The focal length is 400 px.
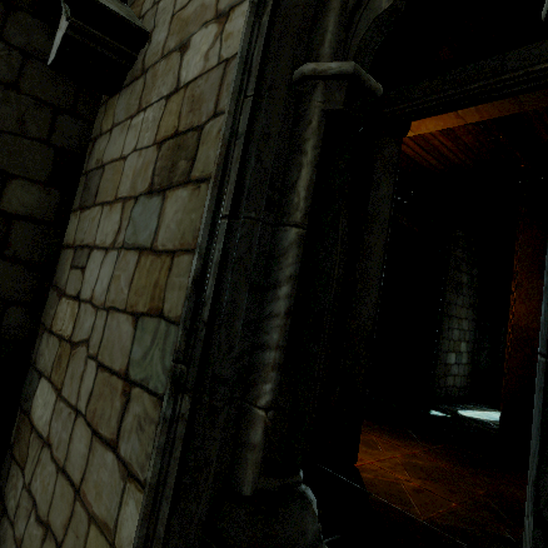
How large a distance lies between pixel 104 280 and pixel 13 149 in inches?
69.0

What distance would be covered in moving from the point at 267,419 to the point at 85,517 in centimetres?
134

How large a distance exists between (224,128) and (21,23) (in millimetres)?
2993

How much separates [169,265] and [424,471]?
5241mm

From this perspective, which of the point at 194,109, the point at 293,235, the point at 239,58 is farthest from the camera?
the point at 194,109

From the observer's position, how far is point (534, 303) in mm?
6563

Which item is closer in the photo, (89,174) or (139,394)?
(139,394)

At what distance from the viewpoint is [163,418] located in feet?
5.80

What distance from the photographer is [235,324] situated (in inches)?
66.2

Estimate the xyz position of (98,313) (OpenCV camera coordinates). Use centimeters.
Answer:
(-116, 25, 277)

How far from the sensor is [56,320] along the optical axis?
344cm

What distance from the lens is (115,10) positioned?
10.3ft

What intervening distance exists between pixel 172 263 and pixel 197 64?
4.14 ft

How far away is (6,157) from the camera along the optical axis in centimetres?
355

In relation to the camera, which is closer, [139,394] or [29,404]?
[139,394]

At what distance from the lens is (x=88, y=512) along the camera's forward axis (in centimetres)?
226

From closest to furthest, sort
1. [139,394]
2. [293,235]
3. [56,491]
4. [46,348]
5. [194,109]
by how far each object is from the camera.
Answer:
1. [293,235]
2. [139,394]
3. [194,109]
4. [56,491]
5. [46,348]

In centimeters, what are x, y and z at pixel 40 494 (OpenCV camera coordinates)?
(-154, 145, 286)

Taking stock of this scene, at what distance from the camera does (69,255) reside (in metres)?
3.62

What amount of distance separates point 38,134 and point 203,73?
216 cm

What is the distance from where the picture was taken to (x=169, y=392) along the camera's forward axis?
1.78 m

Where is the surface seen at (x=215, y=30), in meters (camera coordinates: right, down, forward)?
(-0.34, -1.44, 2.30)
